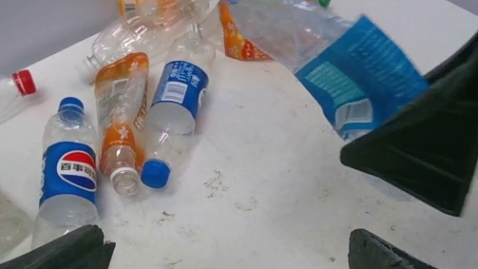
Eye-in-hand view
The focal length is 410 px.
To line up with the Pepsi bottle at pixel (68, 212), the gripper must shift left.
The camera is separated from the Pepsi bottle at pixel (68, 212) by 41.3 centimetres.
